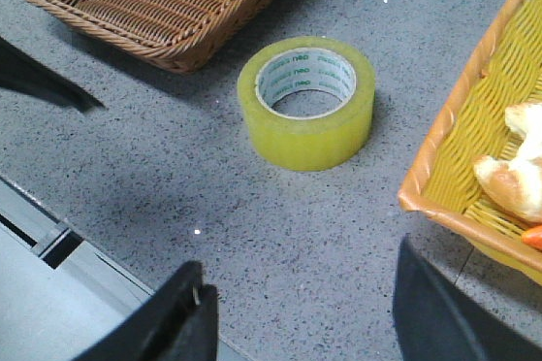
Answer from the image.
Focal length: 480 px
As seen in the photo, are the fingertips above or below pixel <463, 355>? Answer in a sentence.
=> In the photo, the fingertips are above pixel <463, 355>.
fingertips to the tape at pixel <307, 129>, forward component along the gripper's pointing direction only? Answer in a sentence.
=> The forward offset of the tape at pixel <307, 129> from the gripper's fingertips along the gripper's axis is 24.4 cm.
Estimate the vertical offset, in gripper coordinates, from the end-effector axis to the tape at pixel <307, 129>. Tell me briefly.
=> It's 3.2 cm down in the gripper's frame.
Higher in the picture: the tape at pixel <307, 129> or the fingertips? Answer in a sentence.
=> In the picture, the tape at pixel <307, 129> appears higher than the fingertips.
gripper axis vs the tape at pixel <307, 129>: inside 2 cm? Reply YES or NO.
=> NO.
